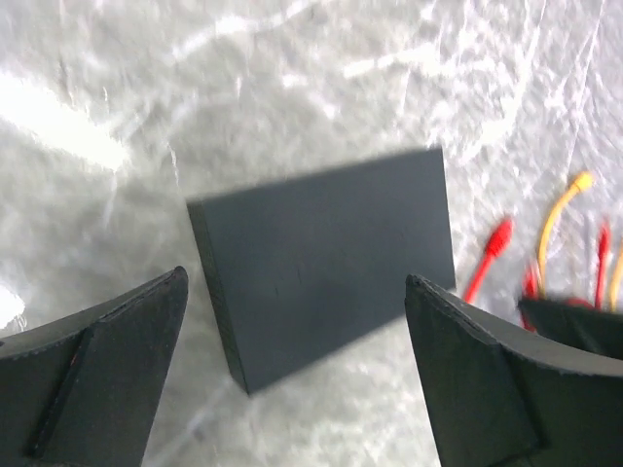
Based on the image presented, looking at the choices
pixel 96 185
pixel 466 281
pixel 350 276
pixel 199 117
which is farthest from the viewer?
pixel 466 281

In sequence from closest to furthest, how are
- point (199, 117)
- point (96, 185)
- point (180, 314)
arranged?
1. point (180, 314)
2. point (96, 185)
3. point (199, 117)

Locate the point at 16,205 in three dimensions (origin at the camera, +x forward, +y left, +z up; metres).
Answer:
(0.151, 0.118, 0.012)

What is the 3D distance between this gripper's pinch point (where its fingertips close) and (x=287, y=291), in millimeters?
44

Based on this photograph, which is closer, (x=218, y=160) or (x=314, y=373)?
(x=218, y=160)

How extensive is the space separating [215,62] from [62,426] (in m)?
0.167

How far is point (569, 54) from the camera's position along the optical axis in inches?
14.44

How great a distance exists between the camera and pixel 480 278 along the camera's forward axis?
0.319 m

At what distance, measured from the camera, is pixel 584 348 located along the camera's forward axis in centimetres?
23.8

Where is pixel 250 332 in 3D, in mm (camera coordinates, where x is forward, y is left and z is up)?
(182, 28, -46)

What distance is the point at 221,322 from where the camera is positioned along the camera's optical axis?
191mm

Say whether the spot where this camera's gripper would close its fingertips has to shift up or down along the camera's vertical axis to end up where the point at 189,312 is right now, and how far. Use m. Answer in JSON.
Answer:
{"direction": "down", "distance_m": 0.021}

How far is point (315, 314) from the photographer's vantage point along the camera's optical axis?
0.202 meters

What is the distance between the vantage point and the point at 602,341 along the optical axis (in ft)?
0.755

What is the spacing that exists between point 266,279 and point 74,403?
4.31 inches

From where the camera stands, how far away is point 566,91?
0.369 meters

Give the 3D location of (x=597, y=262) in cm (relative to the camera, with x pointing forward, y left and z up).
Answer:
(44.0, -33.5, -3.1)

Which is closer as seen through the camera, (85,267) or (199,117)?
(85,267)

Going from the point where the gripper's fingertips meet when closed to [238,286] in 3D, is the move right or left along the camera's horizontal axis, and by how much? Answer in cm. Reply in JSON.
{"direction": "left", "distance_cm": 2.7}

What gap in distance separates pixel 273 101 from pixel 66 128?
99 millimetres

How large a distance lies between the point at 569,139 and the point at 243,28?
0.351 metres

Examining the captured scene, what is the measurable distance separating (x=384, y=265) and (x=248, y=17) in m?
0.153

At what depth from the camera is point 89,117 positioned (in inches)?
6.35

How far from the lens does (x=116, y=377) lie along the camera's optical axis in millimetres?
97

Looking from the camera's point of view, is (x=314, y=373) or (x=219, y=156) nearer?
(x=219, y=156)

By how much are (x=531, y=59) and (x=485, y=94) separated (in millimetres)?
76

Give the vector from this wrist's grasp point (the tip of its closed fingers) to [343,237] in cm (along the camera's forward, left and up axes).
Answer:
(5.8, -2.4, 1.7)
